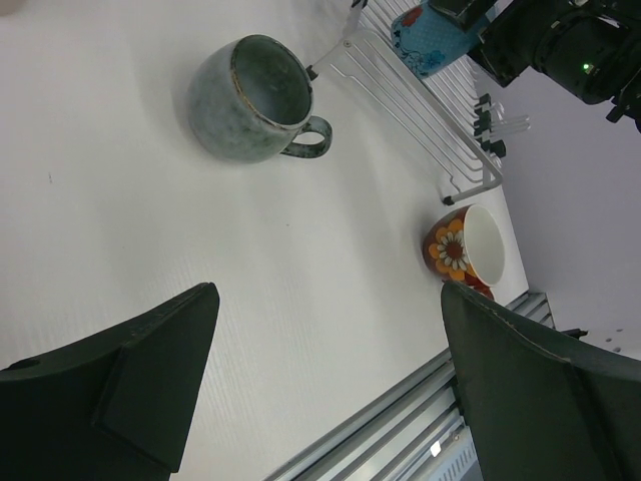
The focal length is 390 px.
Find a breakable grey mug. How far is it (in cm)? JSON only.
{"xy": [227, 97], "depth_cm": 29.0}
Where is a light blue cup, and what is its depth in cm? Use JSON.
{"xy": [428, 42], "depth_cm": 46.2}
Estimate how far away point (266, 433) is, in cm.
34.3
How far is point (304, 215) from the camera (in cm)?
41.9
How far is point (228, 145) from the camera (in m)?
0.321
